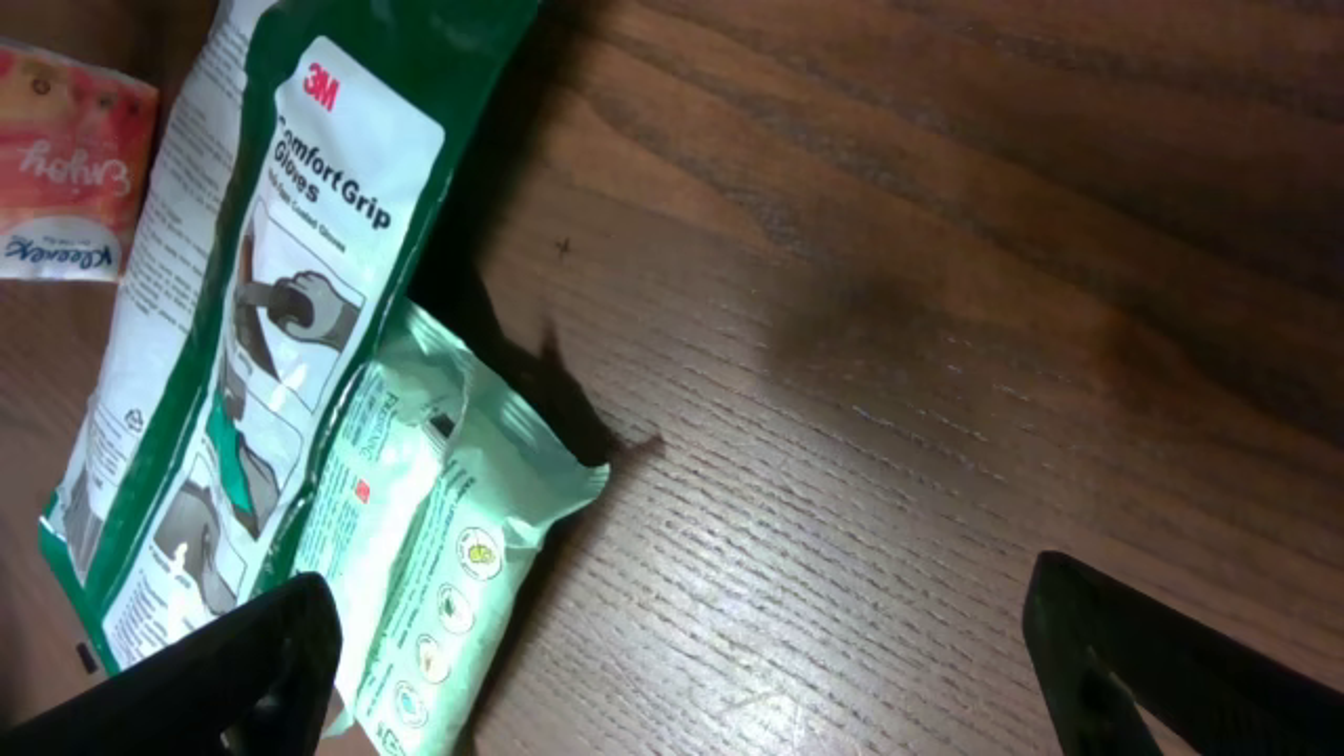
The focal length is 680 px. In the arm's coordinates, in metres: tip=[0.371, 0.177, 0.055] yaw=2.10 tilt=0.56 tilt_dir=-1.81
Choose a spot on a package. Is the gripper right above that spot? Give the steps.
Package: at (76, 108)
Spot straight below the gripper: (785, 518)
Gap right in the image ≈ -0.226 m
Gap up in the image ≈ 0.114 m
Image right, in the arm's axes = (cos(yaw), sin(yaw)) = (cos(2.10), sin(2.10)) = (-0.505, 0.863)
Image up, in the arm's axes = (-sin(yaw), cos(yaw)) = (-0.863, -0.505)
Move = gap right × image right + gap up × image up = -0.226 × (-0.505, 0.863) + 0.114 × (-0.863, -0.505) = (0.016, -0.253) m
New position = tip + move = (0.371, 0.177) + (0.016, -0.253) = (0.387, -0.076) m
Distance to move = √(0.016² + (-0.253)²) = 0.254 m
Lined up (within 0.02 m)? 0.254 ≥ 0.02, so no
